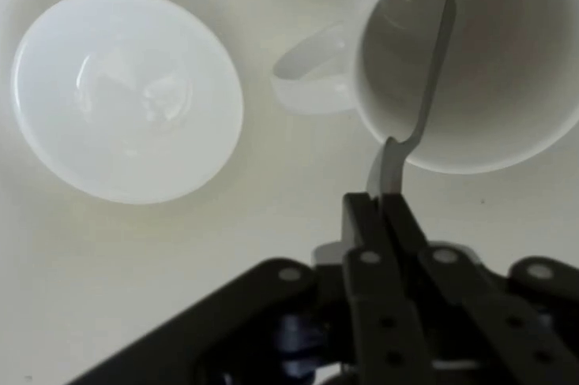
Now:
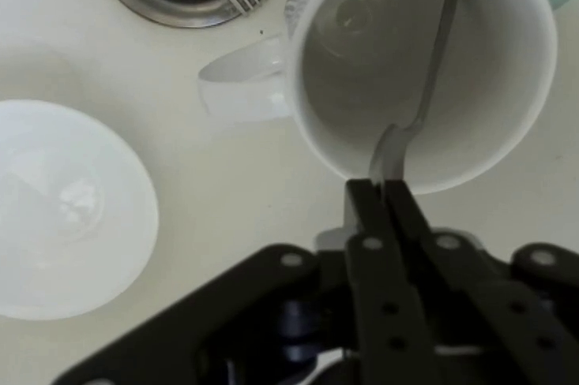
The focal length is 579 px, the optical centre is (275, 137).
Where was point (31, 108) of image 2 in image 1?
out of view
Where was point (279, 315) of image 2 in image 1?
on the gripper
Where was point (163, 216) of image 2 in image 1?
[245, 117]
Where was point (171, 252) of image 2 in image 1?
[248, 152]
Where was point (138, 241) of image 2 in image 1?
[220, 137]
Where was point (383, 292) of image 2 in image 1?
on the gripper
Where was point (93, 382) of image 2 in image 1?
on the gripper
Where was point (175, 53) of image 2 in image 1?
out of view
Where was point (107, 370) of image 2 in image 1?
on the gripper
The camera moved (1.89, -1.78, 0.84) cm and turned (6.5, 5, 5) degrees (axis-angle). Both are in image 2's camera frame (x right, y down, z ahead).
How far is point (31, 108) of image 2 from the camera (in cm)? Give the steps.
Match in image 1: out of view, so can't triangulate
Depth ≈ 33.3 cm
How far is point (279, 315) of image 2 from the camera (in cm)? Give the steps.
Match in image 1: it moves with the camera, so can't triangulate
Depth ≈ 11.9 cm
